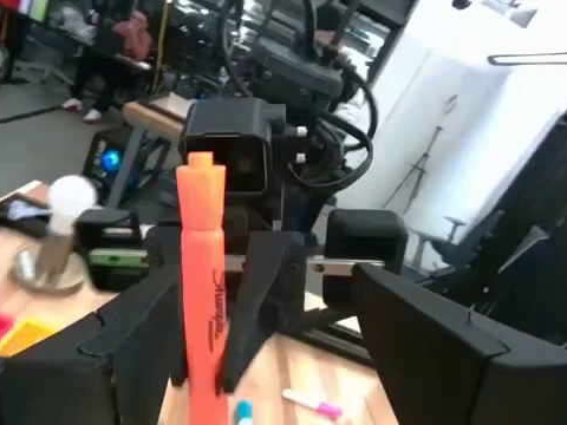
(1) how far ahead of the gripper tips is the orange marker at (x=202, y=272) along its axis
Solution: 0.032 metres
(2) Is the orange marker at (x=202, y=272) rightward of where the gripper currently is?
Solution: no
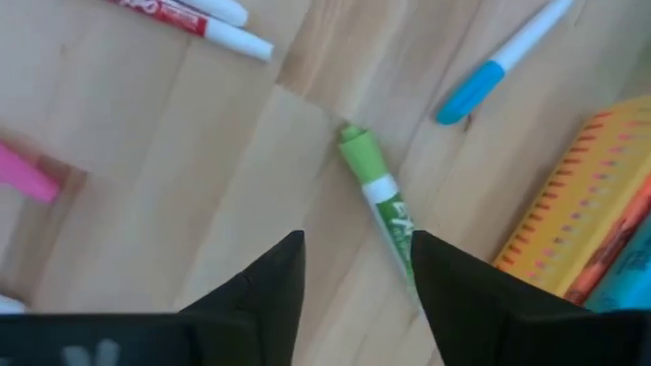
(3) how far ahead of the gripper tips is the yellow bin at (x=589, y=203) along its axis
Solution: 0.041 metres
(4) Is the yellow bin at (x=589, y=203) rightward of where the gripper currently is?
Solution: yes
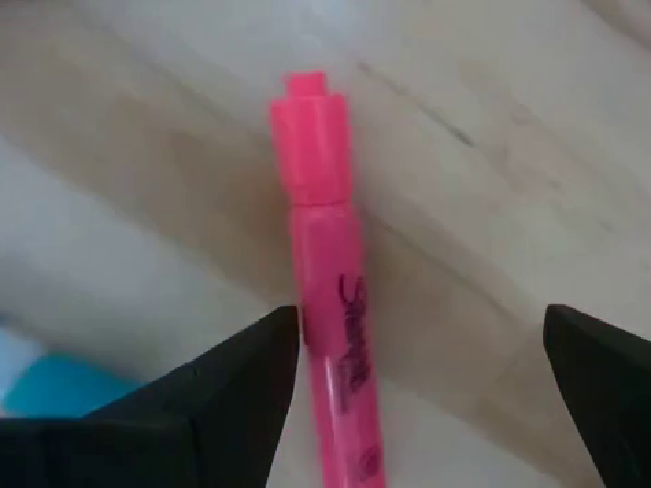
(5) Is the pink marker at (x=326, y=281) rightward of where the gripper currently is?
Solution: no
